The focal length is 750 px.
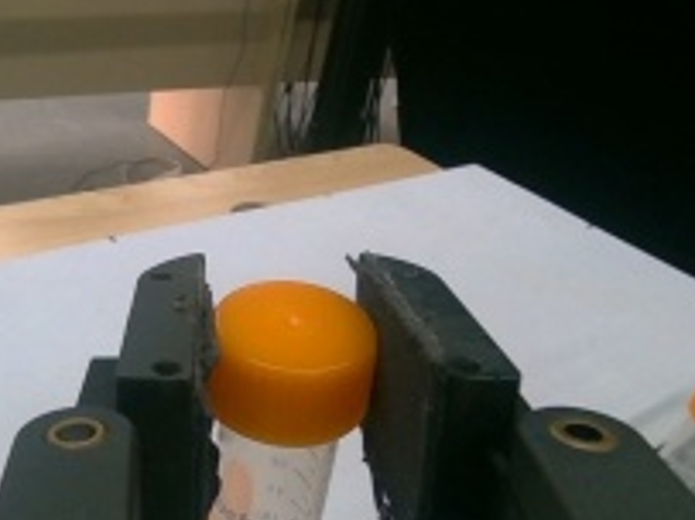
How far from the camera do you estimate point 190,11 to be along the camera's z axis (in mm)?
1714

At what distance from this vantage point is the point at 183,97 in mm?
2292

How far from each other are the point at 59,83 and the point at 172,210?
3.909 feet

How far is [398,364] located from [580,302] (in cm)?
48.8

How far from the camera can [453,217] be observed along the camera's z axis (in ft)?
2.089

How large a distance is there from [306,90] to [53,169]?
0.745 meters

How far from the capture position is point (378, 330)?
10.3cm

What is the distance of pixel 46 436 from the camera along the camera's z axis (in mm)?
67

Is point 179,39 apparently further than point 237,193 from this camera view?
Yes

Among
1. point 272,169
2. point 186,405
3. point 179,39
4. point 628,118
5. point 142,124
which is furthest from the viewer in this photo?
point 142,124

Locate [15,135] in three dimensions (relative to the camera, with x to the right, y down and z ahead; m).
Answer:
(-1.015, -0.389, 2.165)

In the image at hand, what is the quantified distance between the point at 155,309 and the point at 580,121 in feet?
4.404

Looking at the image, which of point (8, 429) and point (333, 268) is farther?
point (333, 268)

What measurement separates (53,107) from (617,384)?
232.0 centimetres

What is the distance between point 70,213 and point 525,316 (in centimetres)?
33.0

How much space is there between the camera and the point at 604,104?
4.292 ft

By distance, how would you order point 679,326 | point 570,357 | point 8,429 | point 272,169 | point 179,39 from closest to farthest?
point 8,429 → point 570,357 → point 679,326 → point 272,169 → point 179,39

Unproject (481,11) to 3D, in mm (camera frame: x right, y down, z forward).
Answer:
(236, -458, 1479)

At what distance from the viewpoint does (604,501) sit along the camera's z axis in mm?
67

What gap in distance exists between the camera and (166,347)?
82 millimetres

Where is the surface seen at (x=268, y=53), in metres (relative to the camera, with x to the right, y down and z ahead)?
(-0.204, -0.519, 1.897)

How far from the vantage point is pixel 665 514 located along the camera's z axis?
0.066 metres

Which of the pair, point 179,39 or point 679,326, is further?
point 179,39
